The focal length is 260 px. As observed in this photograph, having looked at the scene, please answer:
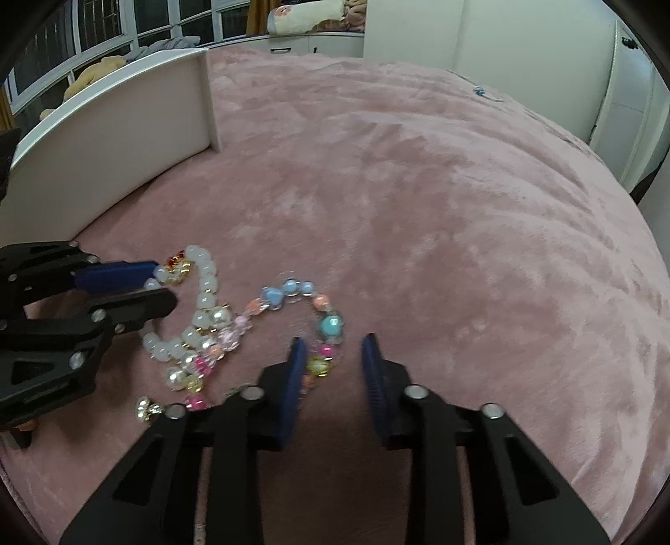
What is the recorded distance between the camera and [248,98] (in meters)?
0.269

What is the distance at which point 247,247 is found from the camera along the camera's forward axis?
0.137 metres

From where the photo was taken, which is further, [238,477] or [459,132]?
[459,132]

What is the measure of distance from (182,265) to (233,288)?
3.8 cm

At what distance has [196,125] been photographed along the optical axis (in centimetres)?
16.9

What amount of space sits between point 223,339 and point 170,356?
31 mm

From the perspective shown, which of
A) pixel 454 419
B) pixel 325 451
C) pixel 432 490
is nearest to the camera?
pixel 432 490

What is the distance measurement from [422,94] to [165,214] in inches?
13.80

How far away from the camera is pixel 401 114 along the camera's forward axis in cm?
24.2

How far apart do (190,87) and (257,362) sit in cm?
20.5

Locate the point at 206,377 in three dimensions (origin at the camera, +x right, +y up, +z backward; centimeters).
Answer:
(-5.9, -4.5, -10.1)

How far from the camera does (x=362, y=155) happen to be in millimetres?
188

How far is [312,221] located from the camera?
14.8cm

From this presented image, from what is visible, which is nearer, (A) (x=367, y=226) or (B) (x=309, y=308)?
(B) (x=309, y=308)

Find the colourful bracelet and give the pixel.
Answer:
[293, 319]

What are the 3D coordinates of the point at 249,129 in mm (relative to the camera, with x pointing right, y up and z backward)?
(-85, 147, -213)

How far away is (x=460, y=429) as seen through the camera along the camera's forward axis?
0.061 meters

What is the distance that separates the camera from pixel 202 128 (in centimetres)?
17.4
